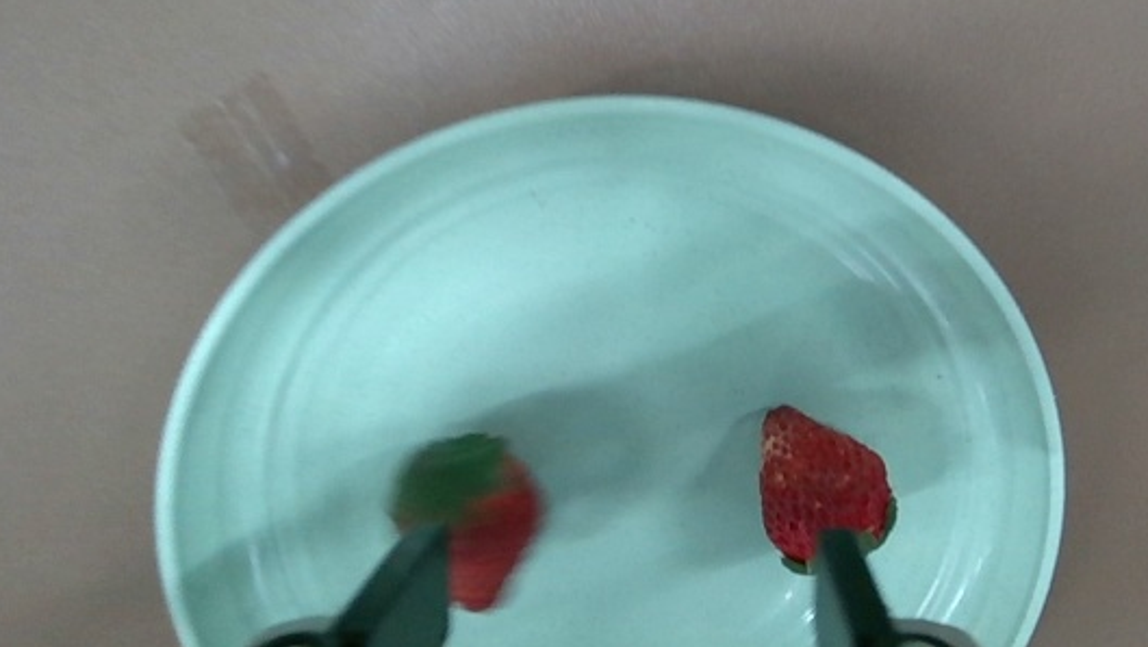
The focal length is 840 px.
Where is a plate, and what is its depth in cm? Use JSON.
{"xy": [615, 276], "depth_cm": 19.2}
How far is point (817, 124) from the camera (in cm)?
19.4
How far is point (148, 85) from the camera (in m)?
0.179
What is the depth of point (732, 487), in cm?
20.6
